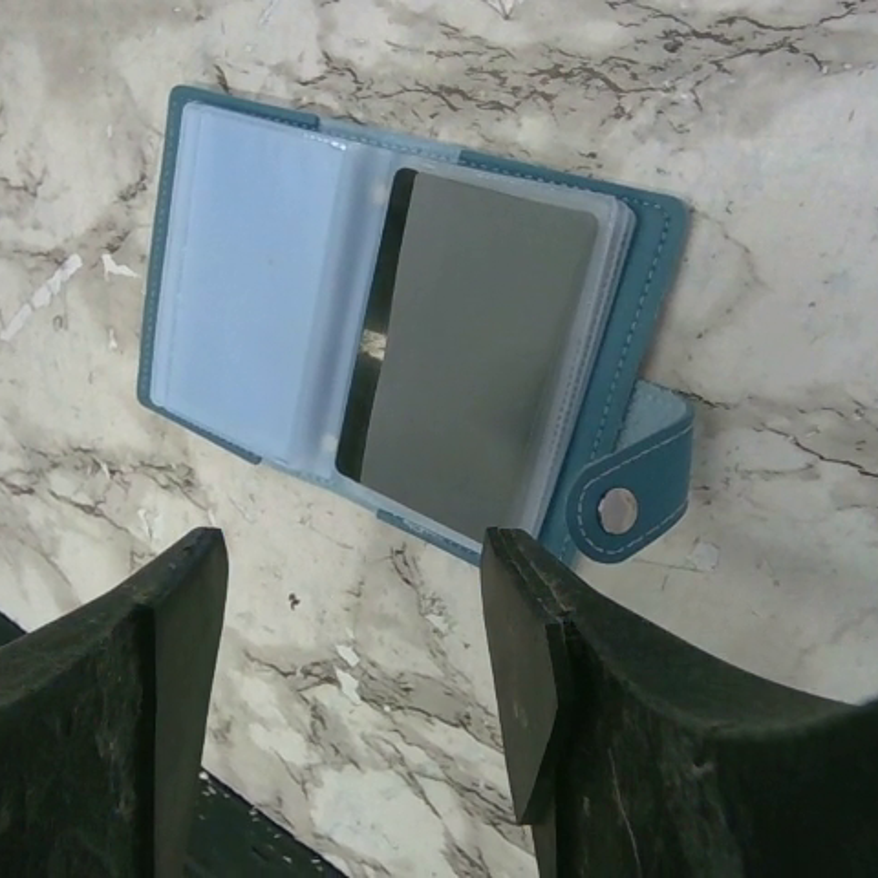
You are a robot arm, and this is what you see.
The side-to-side move that centers the gripper on the grey credit card located at x=485, y=251 is 3 cm to the right.
Along the gripper's pointing direction, the grey credit card located at x=485, y=251 lies ahead of the fingertips by 7 cm.
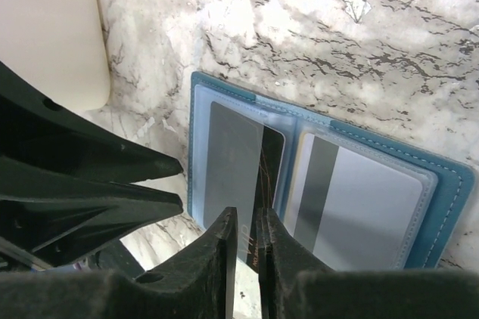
The side-to-side move that centers the gripper on the card holder located at x=366, y=195 is 5 cm to the right.
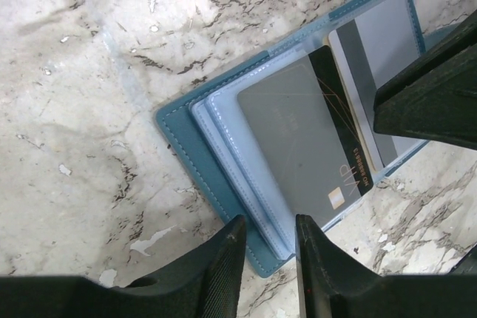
The side-to-side move that centers the gripper on the blue card holder located at x=180, y=127 is 4 cm to the left.
